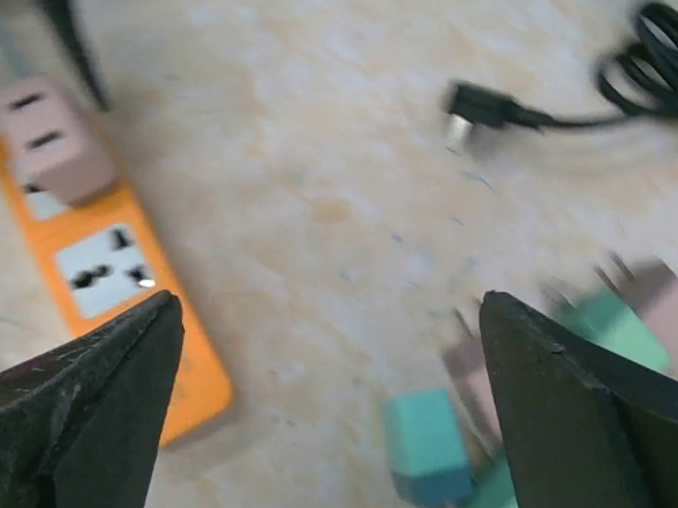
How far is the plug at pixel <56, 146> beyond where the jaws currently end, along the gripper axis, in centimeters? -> About 8.4 cm
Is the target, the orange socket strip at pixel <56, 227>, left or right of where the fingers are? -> Left
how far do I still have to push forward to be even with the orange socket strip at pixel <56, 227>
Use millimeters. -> About 84 mm
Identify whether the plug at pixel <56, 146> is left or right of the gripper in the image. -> Left
